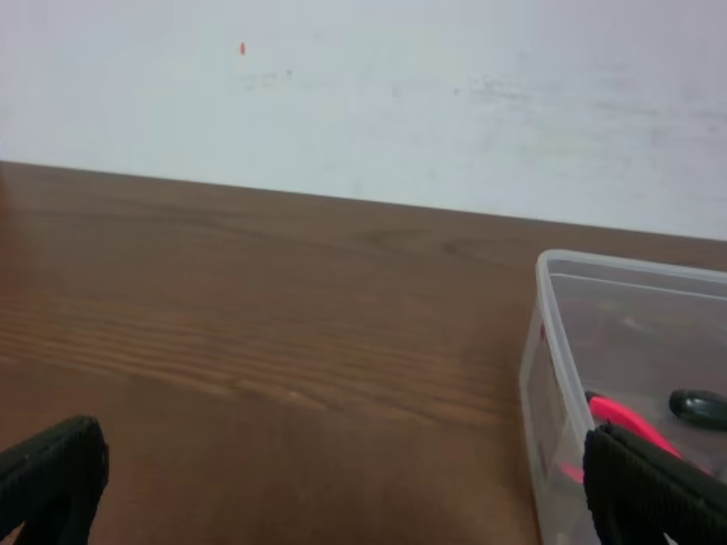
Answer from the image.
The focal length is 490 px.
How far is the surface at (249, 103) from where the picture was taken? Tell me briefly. Roughly 57.1 centimetres.
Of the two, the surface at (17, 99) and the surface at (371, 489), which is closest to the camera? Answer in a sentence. It's the surface at (371, 489).
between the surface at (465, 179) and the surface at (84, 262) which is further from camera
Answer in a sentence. I think the surface at (465, 179).
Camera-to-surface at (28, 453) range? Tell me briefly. Depth: 7.4 centimetres.
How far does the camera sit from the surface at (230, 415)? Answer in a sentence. The depth is 31.2 centimetres.
